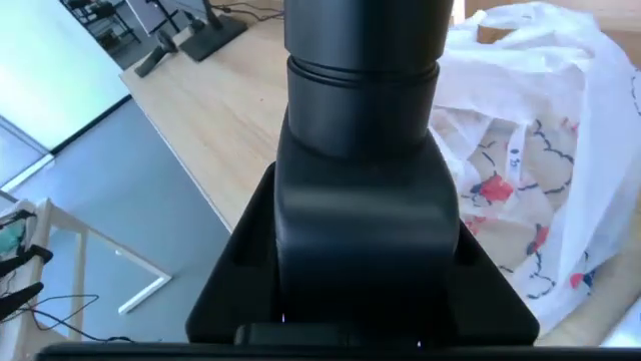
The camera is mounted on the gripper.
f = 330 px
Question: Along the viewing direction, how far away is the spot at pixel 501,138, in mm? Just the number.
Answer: 358

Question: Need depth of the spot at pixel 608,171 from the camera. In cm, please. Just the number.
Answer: 22.4

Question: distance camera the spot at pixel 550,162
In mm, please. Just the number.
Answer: 309

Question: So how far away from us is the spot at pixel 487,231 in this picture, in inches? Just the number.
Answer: 12.0

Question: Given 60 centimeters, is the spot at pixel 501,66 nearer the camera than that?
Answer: yes

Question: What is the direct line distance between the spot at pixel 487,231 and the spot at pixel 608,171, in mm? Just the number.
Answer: 107

